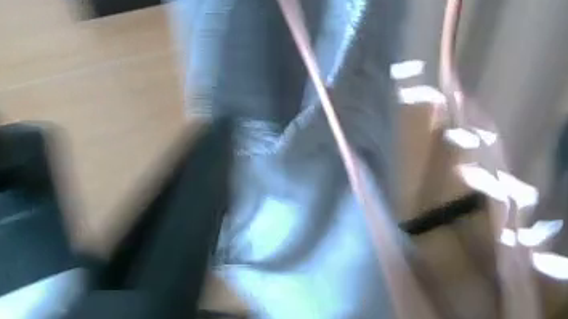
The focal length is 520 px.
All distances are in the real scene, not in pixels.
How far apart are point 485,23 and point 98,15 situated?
133.8cm

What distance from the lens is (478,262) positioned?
112.2 centimetres

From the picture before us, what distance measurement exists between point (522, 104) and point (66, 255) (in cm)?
86.6

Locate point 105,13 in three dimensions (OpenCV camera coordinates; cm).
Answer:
(-59.7, -49.7, 187.0)

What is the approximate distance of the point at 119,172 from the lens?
4.662ft

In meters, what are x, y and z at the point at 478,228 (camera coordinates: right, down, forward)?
(0.454, 0.161, 1.170)

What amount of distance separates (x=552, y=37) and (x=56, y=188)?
31.24 inches

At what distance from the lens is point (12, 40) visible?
1.824m

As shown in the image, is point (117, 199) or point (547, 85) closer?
point (547, 85)

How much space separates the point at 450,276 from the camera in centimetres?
111.7

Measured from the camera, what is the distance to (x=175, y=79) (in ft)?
5.372

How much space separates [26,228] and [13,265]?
38 millimetres

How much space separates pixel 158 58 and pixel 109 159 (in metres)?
0.407

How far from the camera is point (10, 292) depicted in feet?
1.603

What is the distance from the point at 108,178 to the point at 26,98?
440mm

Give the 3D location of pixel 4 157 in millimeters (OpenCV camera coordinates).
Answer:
(-267, -2, 550)

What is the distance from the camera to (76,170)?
56.69 inches

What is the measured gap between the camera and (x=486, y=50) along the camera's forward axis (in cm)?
112.5

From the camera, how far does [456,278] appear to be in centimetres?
111.2
